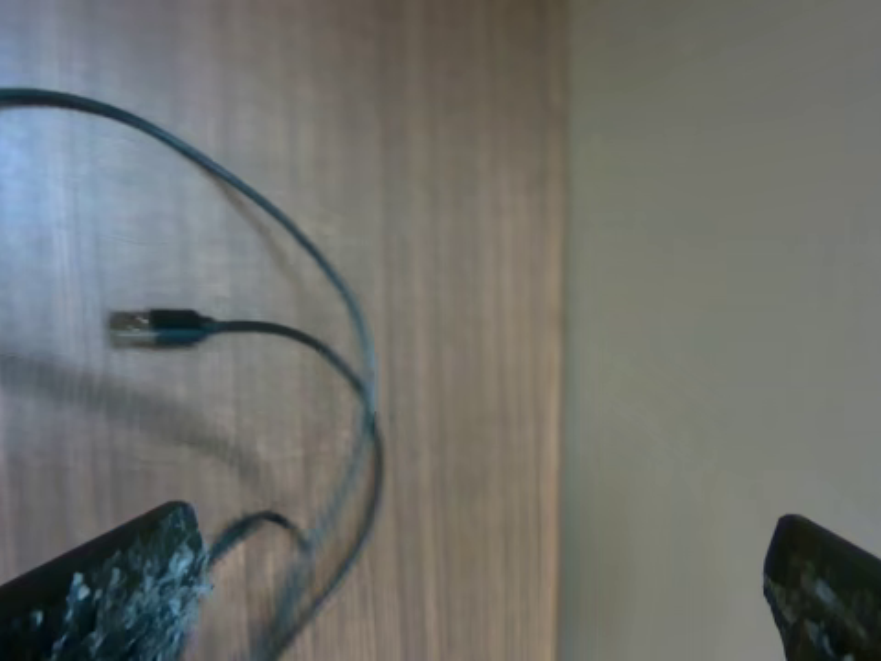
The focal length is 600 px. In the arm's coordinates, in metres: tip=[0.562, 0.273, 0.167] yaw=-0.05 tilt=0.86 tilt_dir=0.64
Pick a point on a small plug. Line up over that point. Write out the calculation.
Small plug: pixel (151, 327)
Spot straight below the gripper: (178, 432)
Error right in the picture ≈ -0.010 m
Error up in the picture ≈ 0.041 m
Picture right, in the arm's axes = (cos(yaw), sin(yaw)) = (cos(-0.05), sin(-0.05)) = (0.999, -0.050)
Picture up, in the arm's axes = (-sin(yaw), cos(yaw)) = (0.050, 0.999)
Move = error right * picture right + error up * picture up = -0.010 * (0.999, -0.050) + 0.041 * (0.050, 0.999) = (-0.008, 0.041) m
New position = tip + move = (0.562, 0.273) + (-0.008, 0.041) = (0.554, 0.314) m
Distance to move = sqrt((-0.008)^2 + 0.041^2) = 0.042 m
Lined up before the move (within 0.02 m)? 0.042 >= 0.02, so no
